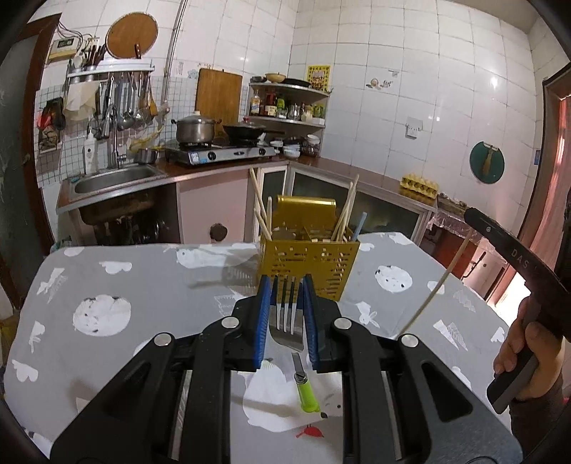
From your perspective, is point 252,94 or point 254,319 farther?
point 252,94

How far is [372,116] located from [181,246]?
1.853 meters

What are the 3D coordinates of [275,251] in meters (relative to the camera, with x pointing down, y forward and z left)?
(0.035, 0.316, 0.014)

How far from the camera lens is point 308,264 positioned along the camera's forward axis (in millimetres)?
338

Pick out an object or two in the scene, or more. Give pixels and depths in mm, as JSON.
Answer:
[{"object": "yellow utensil caddy", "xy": [309, 261], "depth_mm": 335}, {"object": "tablecloth", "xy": [142, 270], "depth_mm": 364}, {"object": "fork", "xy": [287, 330], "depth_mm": 113}]

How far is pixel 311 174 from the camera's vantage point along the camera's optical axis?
1.558 metres

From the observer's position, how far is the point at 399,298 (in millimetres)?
406

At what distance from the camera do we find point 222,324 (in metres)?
0.075

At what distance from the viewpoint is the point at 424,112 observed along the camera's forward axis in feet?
4.466

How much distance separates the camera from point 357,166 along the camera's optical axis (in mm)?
1886

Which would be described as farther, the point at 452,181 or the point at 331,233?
the point at 452,181

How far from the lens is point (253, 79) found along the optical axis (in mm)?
1644

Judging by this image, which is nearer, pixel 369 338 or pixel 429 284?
pixel 369 338

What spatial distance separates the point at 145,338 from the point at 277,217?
11.46 inches

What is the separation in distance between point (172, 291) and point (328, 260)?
272mm

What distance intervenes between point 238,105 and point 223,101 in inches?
6.92

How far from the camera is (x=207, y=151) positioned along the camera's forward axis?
1121mm

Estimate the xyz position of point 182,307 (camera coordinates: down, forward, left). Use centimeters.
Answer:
(13.0, 31.6, 16.7)
